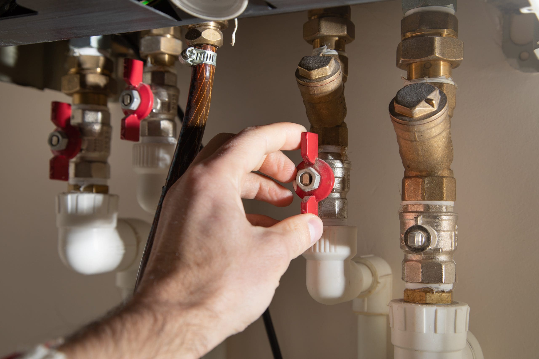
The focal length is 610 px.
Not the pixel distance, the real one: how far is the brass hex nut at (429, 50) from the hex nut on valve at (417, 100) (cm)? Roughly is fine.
6 cm

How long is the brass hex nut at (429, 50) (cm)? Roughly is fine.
4 cm

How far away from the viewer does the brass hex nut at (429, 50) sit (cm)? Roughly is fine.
38 cm

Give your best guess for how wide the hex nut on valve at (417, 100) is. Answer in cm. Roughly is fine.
3 cm

